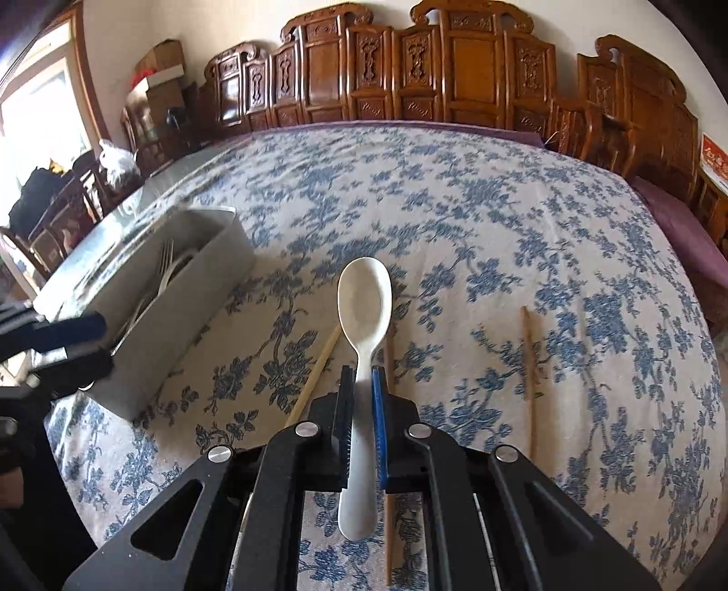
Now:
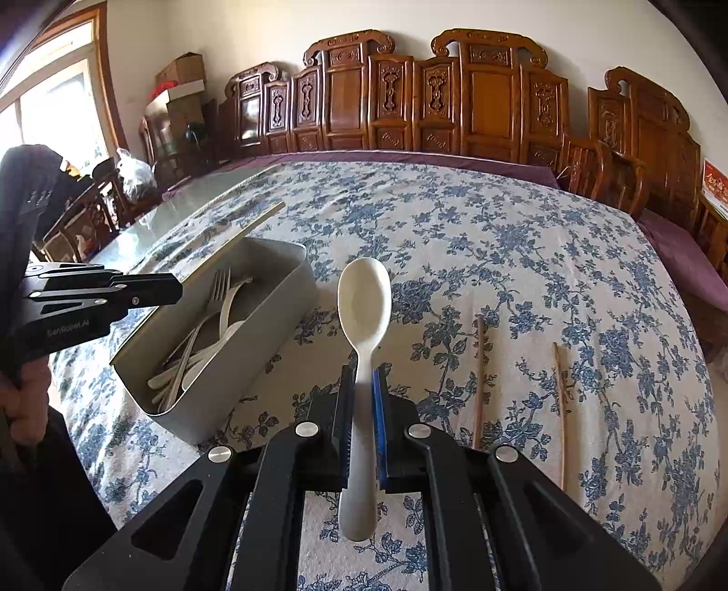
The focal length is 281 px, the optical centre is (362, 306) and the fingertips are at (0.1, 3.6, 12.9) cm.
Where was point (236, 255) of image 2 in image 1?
[179, 229]
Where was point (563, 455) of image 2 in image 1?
[528, 453]
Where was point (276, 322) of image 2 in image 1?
[201, 291]
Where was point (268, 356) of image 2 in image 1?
[196, 327]
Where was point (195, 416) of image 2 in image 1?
[128, 393]
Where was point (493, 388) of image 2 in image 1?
[438, 361]
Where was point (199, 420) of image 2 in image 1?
[131, 396]
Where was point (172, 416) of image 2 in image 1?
[110, 394]
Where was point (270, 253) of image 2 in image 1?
[209, 223]
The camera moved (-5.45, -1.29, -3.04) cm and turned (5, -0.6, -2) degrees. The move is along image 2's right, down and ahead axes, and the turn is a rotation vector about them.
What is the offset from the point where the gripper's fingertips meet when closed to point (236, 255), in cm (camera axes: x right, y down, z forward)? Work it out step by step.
Same point in image 1: (179, 229)
Lens distortion: too large to triangulate
Depth ≈ 30.5 cm
Right of the camera ≈ -14.9 cm
Down from the camera ≈ -6.1 cm
Offset = (right, down, depth) − fingertips = (-14.9, -6.1, 30.5) − (0.1, 3.6, 12.9) = (-15.0, -9.7, 17.6) cm
Between the fingers? no
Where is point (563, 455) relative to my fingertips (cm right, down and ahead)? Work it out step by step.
Same point in image 1: (528, 453)
Lens distortion: too large to triangulate
Depth ≈ 14.3 cm
Right of the camera ≈ 14.6 cm
Down from the camera ≈ 10.8 cm
Offset = (right, down, depth) − fingertips = (14.6, 10.8, 14.3) − (0.1, 3.6, 12.9) = (14.5, 7.2, 1.4) cm
Between the fingers? no
